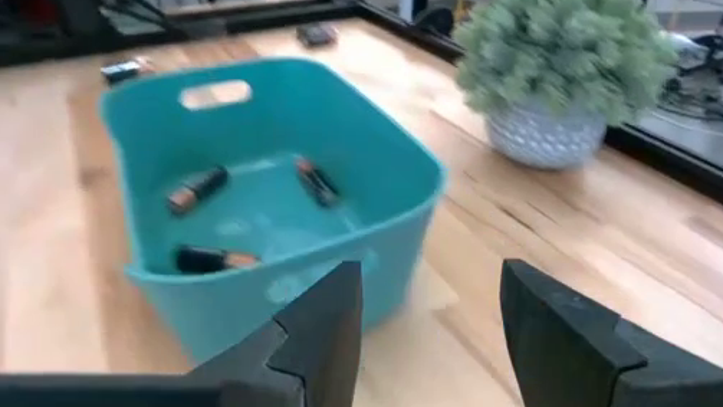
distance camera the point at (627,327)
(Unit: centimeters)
I'd say 6.9 centimeters.
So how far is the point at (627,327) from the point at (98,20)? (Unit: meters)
Just about 0.647 meters.
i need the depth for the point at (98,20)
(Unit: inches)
It's roughly 22.0 inches from the lens.
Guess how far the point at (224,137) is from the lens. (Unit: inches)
Approximately 13.6 inches.
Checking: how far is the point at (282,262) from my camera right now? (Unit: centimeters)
The camera is 17.1 centimeters from the point at (282,262).
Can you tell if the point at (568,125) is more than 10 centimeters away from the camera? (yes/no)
Yes
